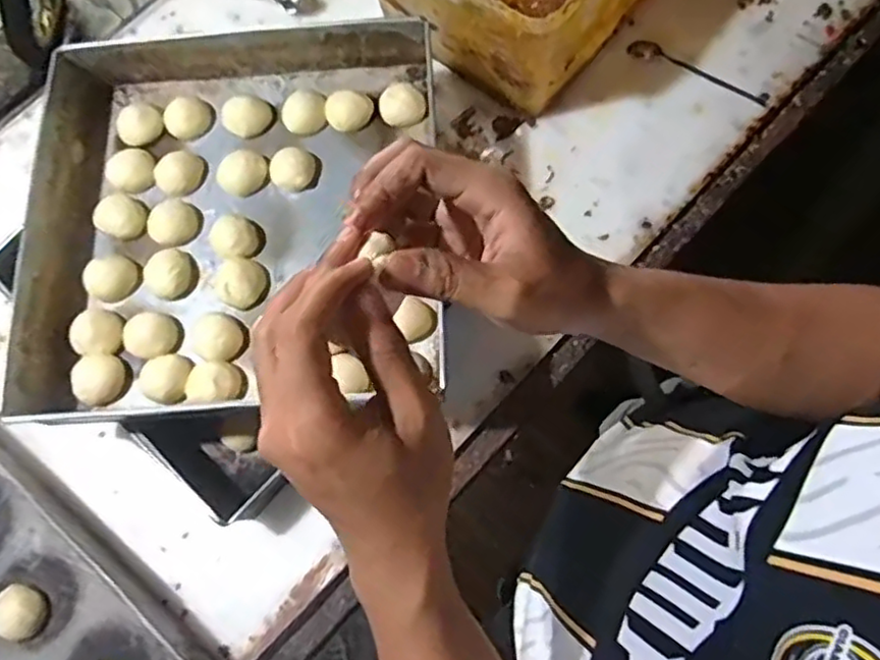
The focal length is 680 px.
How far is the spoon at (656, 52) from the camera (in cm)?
82.9
